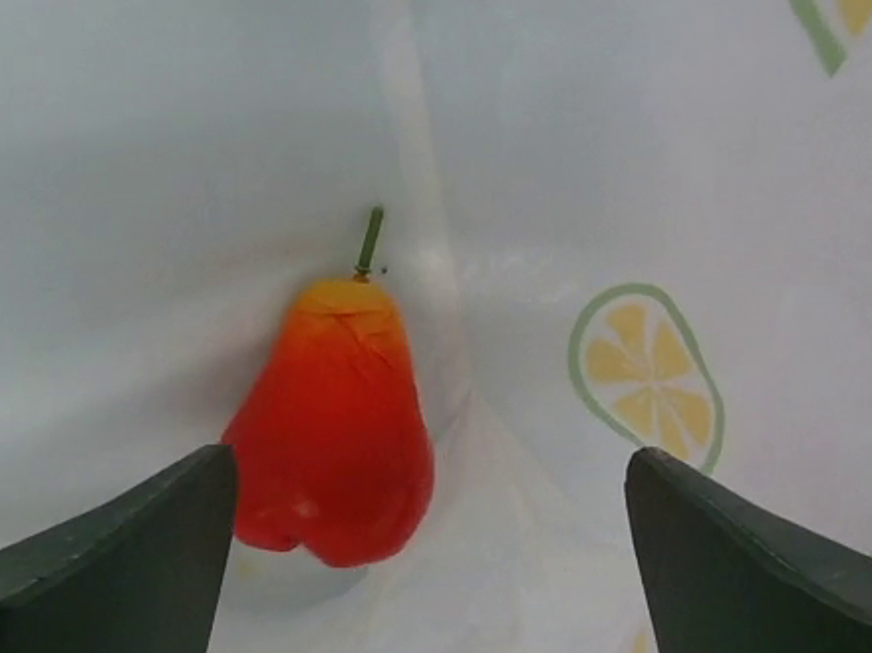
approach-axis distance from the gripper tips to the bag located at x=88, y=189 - 3.0 inches
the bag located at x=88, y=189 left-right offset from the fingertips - 3.3 inches left
